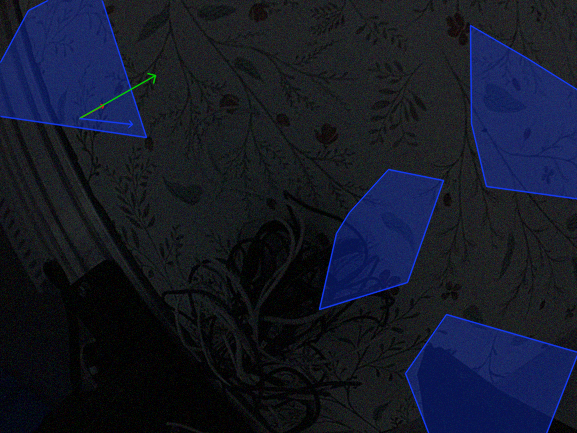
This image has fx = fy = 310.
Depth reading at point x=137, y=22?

0.154m

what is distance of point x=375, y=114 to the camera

0.157m

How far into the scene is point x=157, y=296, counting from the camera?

0.203m

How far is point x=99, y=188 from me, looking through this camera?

0.185m

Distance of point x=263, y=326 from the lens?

0.182m

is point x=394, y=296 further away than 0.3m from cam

nope

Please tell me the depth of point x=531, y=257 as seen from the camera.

0.167m

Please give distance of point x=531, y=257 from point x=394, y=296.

0.105m

